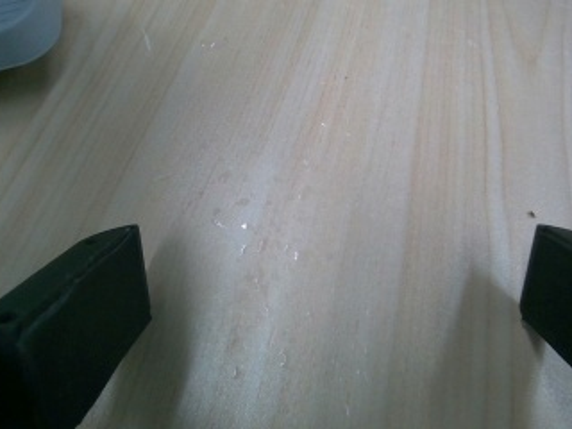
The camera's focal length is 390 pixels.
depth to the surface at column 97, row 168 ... 117 mm.
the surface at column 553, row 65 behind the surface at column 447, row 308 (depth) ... 37 mm.
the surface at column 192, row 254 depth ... 104 mm.
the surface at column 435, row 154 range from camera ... 117 mm.
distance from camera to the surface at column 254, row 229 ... 107 mm.
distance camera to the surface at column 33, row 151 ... 120 mm.
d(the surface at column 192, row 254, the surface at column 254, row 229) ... 18 mm.
